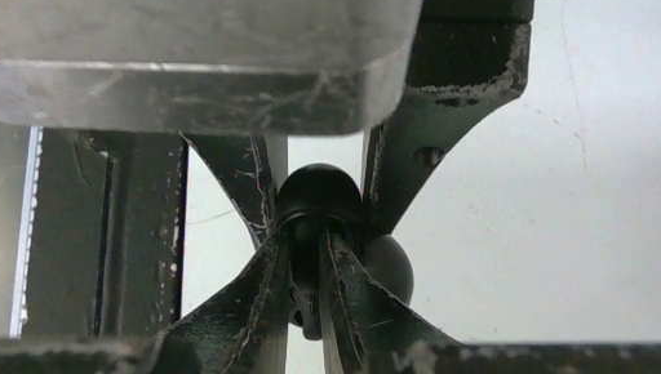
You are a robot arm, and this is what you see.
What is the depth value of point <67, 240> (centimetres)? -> Roughly 42.8 cm.
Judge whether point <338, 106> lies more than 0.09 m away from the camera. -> No.
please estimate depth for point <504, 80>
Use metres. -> Roughly 0.092 m.
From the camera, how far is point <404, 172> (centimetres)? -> Roughly 13.7 cm.
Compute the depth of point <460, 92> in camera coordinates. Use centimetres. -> Roughly 9.5 cm.
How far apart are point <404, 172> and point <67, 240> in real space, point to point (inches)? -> Roughly 14.6 in.
